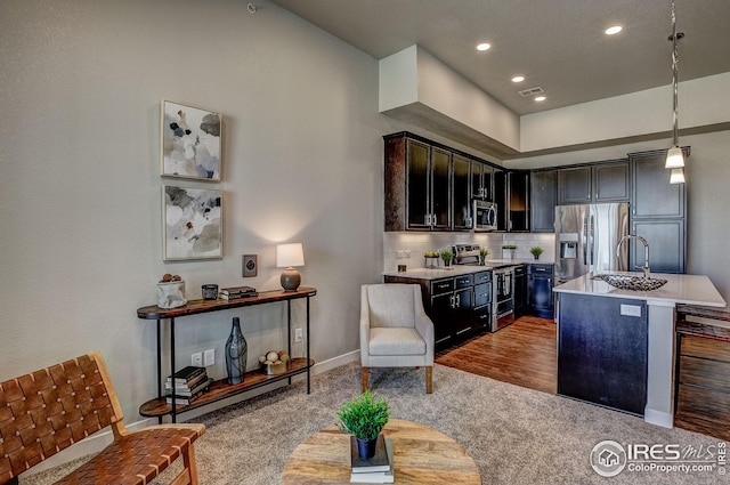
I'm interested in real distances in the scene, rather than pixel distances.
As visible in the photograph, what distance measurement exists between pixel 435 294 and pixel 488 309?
1524mm

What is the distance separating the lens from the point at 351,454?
4.86 ft

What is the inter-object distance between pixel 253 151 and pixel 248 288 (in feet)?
3.84

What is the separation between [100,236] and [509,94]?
5.30 m

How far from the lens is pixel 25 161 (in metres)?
2.11

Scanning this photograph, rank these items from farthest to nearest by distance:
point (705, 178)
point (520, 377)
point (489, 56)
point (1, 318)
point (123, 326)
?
point (705, 178) → point (489, 56) → point (520, 377) → point (123, 326) → point (1, 318)

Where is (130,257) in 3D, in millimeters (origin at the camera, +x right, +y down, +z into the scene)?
(-1573, 100, 2486)

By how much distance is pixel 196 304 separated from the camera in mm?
2604

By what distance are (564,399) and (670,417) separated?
688 mm

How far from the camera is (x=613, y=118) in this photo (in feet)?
17.9

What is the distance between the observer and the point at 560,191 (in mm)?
6199

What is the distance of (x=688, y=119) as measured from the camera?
4.90 m

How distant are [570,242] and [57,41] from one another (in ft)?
21.1

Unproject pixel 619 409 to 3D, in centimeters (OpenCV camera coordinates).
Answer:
(199, 130, 290)

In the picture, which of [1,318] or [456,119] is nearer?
[1,318]

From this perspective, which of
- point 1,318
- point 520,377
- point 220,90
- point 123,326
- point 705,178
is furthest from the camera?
point 705,178

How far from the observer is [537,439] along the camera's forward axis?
97.8 inches

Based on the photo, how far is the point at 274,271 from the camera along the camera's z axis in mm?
3348

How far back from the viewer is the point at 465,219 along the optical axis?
17.7ft

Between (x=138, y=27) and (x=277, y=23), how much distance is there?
1247 millimetres

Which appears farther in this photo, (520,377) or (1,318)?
(520,377)

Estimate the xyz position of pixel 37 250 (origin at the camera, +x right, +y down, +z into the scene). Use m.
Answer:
(-1.90, 0.05, 2.15)

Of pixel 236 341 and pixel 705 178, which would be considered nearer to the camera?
pixel 236 341
